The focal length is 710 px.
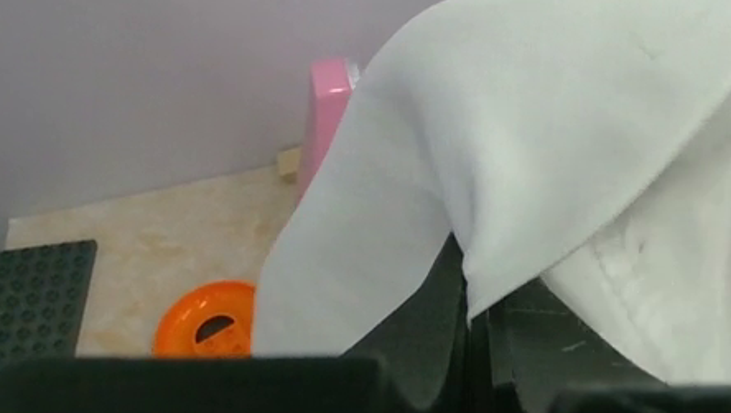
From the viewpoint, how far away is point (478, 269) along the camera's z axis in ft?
0.368

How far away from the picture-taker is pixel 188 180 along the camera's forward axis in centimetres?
72.8

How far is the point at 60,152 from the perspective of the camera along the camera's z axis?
67.3cm

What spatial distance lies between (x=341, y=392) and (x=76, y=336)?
2.132 feet

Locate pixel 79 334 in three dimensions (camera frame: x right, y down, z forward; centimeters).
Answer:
(-23.0, 10.4, 64.0)

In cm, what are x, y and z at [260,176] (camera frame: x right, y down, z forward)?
(-9.8, -3.0, 72.0)

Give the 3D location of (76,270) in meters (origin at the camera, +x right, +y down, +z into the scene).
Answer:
(-0.246, 0.054, 0.673)

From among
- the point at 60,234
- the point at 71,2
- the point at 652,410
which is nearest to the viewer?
the point at 652,410

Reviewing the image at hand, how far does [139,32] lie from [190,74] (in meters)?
0.057

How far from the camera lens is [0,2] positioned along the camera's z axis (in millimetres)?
554

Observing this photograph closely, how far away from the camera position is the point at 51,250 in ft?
2.263

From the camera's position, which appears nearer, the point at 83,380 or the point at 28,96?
the point at 83,380

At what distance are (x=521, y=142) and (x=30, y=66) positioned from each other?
0.570 m

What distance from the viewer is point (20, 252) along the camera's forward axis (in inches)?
27.23

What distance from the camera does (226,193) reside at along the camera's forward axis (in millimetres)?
714

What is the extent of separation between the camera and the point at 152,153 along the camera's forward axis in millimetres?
694

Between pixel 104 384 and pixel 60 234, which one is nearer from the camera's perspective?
pixel 104 384

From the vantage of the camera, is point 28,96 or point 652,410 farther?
point 28,96

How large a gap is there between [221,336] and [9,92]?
261 mm

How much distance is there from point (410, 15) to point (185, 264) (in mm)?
297

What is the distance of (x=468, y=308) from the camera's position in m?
0.101

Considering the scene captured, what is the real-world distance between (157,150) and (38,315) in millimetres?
167

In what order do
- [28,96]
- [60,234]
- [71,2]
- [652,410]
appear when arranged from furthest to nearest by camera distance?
[60,234], [28,96], [71,2], [652,410]
